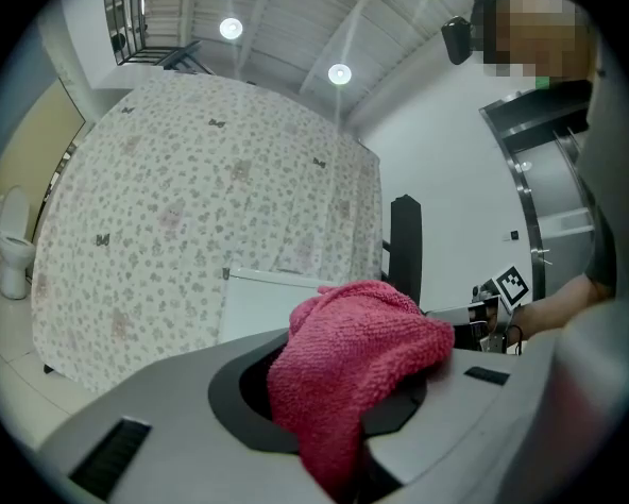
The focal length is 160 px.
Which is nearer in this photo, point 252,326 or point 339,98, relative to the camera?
point 252,326

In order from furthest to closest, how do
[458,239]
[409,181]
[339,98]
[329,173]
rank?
[339,98] > [409,181] > [458,239] > [329,173]

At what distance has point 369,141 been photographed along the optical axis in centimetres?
311.4

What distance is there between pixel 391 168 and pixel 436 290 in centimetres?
224.2

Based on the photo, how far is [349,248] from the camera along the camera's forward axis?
0.90 metres

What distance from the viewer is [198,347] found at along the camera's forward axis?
494mm

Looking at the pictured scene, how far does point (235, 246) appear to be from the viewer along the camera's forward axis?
0.61 metres

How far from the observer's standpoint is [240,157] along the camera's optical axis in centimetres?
64.4

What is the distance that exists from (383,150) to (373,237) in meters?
2.85

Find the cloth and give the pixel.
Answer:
(341,340)

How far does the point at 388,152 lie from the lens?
8.826 ft

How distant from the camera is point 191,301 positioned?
1.683ft

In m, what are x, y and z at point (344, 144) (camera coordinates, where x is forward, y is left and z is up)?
(0.994, -0.217, 0.769)

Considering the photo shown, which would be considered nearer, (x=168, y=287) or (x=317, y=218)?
(x=168, y=287)

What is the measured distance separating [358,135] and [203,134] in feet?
13.31

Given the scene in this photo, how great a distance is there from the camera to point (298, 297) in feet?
1.57

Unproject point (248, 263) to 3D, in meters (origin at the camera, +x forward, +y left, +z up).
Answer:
(0.631, 0.273, -0.048)

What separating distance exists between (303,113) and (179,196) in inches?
35.60
